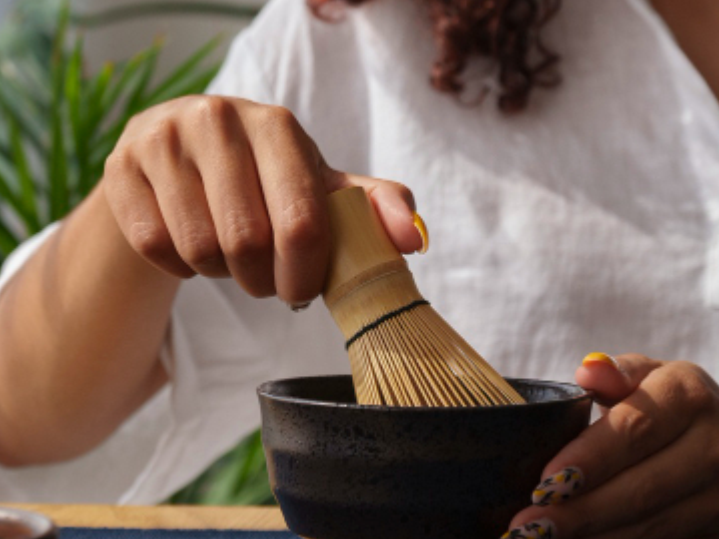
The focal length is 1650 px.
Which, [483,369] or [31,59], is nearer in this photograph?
[483,369]

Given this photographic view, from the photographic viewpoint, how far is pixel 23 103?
196cm

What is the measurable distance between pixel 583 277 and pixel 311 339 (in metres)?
0.21

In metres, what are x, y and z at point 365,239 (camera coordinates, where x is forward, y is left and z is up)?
(0.73, 0.00, 0.01)

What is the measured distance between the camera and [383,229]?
2.43 ft

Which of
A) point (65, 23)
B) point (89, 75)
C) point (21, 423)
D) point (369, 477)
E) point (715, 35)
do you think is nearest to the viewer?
point (369, 477)

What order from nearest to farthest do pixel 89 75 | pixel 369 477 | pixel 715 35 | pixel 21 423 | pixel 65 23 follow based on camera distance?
pixel 369 477 → pixel 21 423 → pixel 715 35 → pixel 65 23 → pixel 89 75

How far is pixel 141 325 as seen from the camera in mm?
1081

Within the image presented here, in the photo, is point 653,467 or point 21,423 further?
point 21,423

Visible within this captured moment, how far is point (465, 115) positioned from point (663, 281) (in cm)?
20

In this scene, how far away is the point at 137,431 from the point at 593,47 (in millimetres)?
465

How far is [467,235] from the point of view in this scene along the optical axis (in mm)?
1266

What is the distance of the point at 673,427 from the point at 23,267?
0.49 meters

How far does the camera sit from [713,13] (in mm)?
1358

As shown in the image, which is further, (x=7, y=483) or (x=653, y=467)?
(x=7, y=483)

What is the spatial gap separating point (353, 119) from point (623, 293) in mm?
267

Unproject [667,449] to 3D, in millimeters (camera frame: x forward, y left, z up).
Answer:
(773, -145, -85)

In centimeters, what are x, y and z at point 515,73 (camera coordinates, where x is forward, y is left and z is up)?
(127, -12, 15)

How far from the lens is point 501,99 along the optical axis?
1.27 meters

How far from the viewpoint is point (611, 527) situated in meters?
0.72

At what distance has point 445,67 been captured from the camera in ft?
4.14

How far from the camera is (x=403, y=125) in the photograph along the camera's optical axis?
1.29 metres

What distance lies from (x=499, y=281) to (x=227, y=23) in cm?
181
